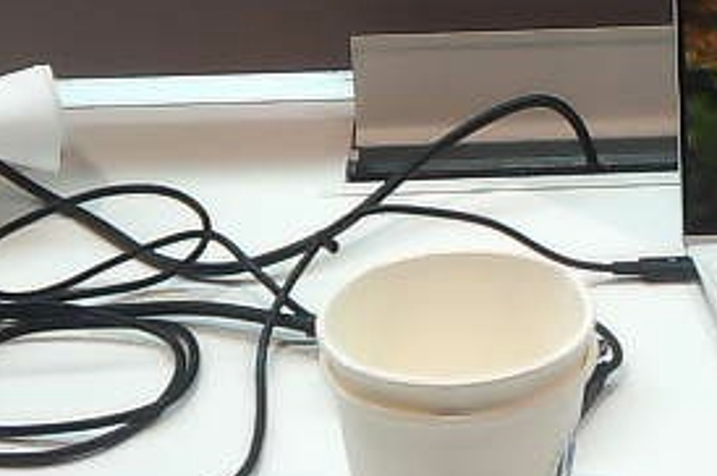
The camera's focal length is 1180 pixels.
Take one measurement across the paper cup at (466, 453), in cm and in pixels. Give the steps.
True span: about 5.8 cm
Edges: (349, 453), (571, 453)
Span in the image = 571 - 349 = 222 px
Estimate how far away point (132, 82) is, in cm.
76.6
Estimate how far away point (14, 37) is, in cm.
72.6
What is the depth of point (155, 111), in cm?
74.4
